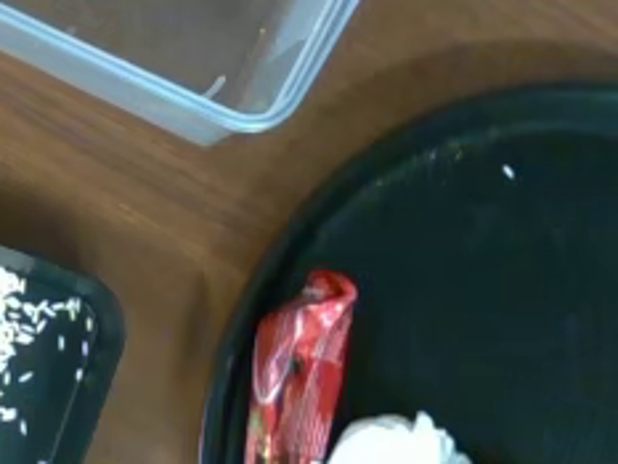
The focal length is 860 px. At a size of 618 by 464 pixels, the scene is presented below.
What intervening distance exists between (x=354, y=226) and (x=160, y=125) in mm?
102

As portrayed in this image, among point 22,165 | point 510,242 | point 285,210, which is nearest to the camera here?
point 22,165

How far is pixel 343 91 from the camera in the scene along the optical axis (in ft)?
1.41

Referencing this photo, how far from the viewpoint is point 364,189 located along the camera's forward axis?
0.42m

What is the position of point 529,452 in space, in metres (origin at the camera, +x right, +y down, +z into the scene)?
(0.102, 0.106, 0.436)

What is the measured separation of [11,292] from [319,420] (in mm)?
148

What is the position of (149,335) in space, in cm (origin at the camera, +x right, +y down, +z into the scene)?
(-7.3, 4.8, 39.1)

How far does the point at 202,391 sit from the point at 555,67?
23.6 cm

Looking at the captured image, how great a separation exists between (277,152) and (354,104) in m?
0.04

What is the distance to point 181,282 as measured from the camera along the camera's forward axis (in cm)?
39.7

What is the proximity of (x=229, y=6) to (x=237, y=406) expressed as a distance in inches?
7.35

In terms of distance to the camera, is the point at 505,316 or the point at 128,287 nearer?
the point at 128,287

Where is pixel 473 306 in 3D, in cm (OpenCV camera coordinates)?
(7.5, 3.6, 43.4)

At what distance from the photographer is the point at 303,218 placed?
0.40m

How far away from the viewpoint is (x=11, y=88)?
38.2cm

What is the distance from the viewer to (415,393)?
1.384 ft

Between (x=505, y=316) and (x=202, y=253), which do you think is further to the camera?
(x=505, y=316)

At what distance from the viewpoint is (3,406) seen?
1.196 ft

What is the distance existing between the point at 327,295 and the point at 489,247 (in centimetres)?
8.8

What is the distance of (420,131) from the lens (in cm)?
42.4

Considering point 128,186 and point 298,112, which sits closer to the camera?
point 128,186

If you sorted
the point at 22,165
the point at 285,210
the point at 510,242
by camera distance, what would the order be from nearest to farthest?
the point at 22,165 → the point at 285,210 → the point at 510,242

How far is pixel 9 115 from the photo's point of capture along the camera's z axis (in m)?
0.38
